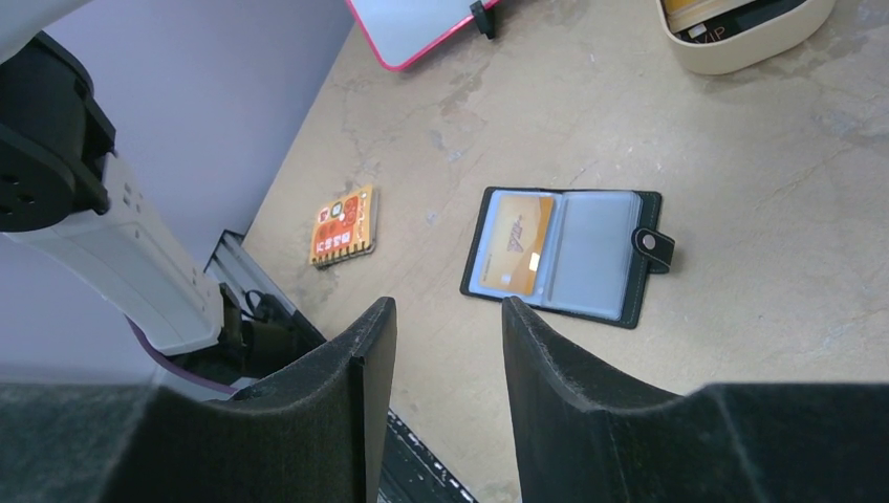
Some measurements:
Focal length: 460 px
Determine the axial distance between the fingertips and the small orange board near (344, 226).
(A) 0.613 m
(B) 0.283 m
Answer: B
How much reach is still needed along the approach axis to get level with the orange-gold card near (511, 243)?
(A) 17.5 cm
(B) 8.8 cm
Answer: A
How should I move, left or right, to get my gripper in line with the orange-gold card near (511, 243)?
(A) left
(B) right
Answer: B
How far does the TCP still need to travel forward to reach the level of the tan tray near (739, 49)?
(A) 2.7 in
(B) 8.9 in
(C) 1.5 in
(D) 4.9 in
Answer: B
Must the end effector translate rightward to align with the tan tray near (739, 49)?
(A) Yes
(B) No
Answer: A
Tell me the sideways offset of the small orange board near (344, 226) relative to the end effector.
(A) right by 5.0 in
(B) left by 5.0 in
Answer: B
